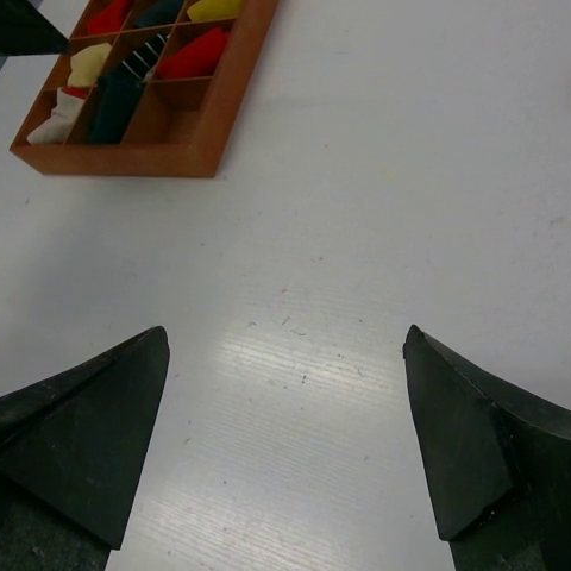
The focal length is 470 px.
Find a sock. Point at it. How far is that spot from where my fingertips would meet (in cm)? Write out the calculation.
Where the fingertips would meet: pixel (284, 341), depth: about 14.9 cm
Sock: pixel (198, 60), depth: about 49.3 cm
Forward = object depth - fingertip depth = 49.3 - 14.9 = 34.4 cm
Right of the fingertips: about -10.4 cm
Down from the fingertips: about -25.6 cm
Total distance = sqrt(forward^2 + right^2 + down^2) = sqrt(34.4^2 + (-10.4)^2 + (-25.6)^2) = 44.1 cm
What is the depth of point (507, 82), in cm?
40.6
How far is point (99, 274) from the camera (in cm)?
48.0
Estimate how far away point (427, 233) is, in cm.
37.6
